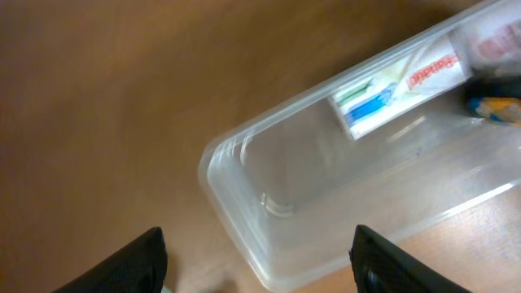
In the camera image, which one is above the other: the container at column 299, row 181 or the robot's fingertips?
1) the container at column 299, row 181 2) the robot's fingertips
1) the container at column 299, row 181
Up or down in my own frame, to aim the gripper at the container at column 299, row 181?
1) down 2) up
1) down
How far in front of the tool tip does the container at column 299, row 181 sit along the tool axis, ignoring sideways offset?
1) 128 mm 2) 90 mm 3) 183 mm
3) 183 mm
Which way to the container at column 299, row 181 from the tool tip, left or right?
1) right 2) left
1) right
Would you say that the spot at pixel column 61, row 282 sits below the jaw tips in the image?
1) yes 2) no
1) yes
